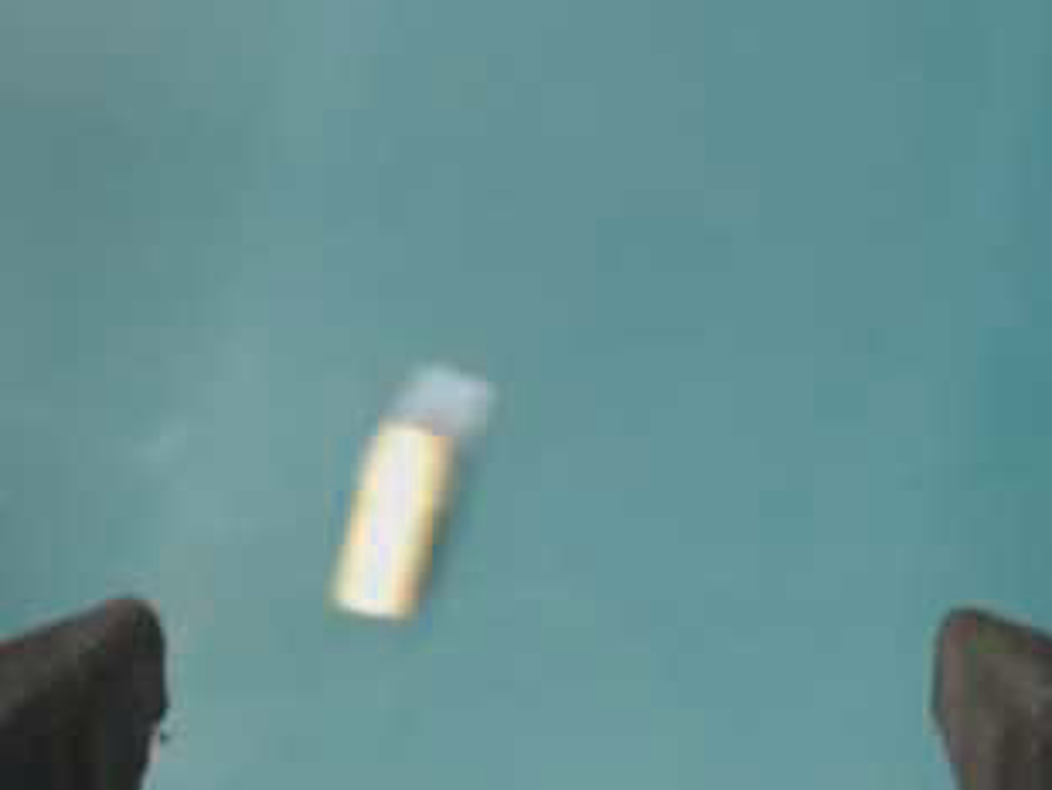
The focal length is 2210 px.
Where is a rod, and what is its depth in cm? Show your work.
Position in the image: (396, 512)
Opposite edges: (359, 614), (451, 369)
Size in pixels = √((451 − 359)² + (614 − 369)²) = 262 px
Physical size ≈ 3.6 cm
Depth = focal length × physical size / size in pixels = 2210 × 3.6 / 262 = 30.4 cm
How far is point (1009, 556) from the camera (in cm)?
30.8
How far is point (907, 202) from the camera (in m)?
0.303
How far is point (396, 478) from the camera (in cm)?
29.6
